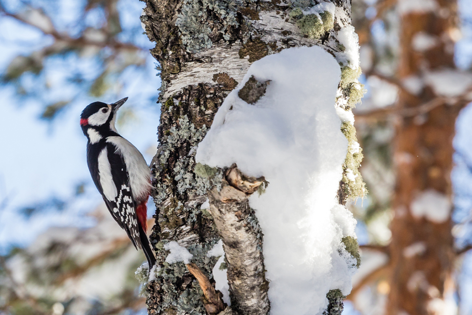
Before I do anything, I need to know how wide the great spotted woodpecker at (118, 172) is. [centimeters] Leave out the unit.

6.6

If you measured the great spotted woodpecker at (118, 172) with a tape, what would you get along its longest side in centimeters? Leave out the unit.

21.0

